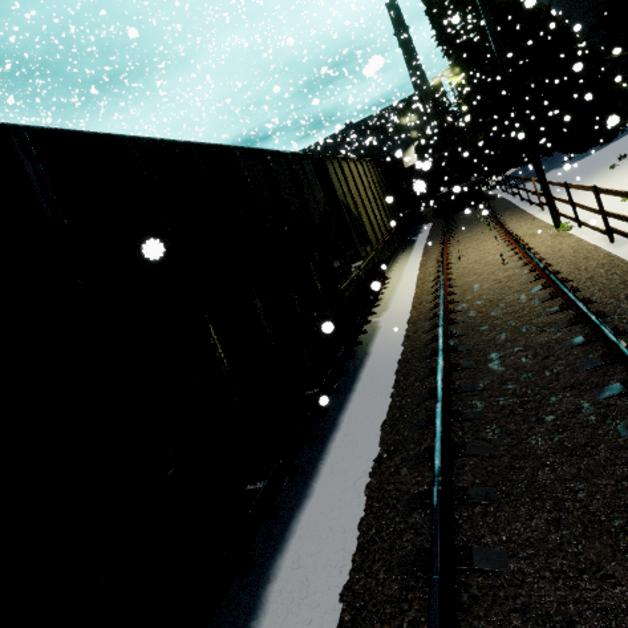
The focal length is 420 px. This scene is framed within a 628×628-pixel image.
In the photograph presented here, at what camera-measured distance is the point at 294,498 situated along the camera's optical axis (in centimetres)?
509

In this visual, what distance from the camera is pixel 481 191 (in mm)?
26793

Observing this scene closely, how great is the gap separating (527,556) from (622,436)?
5.36 ft

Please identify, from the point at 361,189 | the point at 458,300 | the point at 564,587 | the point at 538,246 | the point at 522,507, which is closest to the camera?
the point at 564,587

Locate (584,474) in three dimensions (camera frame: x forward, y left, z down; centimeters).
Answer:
(400, -231, 135)

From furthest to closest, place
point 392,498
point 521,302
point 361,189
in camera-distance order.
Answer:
point 361,189 → point 521,302 → point 392,498

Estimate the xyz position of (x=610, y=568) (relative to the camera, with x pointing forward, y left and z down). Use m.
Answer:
(3.18, -1.96, 1.68)

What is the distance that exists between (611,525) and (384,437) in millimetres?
2682

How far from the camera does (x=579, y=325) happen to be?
660 centimetres

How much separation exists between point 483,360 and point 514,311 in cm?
193

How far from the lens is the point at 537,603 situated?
3123 millimetres

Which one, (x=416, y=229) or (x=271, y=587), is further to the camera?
(x=416, y=229)

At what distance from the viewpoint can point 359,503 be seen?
478 cm

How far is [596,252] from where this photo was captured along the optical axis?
31.9 ft

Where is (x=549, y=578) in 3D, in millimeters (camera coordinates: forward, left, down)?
(3258, -1603, 1799)

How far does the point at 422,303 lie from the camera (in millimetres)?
10915

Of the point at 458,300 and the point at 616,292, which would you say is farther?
the point at 458,300

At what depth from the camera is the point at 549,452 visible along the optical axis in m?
4.40

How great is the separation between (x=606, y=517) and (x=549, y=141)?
28.8 metres

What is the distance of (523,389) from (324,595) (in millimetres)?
3362

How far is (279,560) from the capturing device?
4.25 meters

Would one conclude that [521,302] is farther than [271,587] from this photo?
Yes

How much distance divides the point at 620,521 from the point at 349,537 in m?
2.21
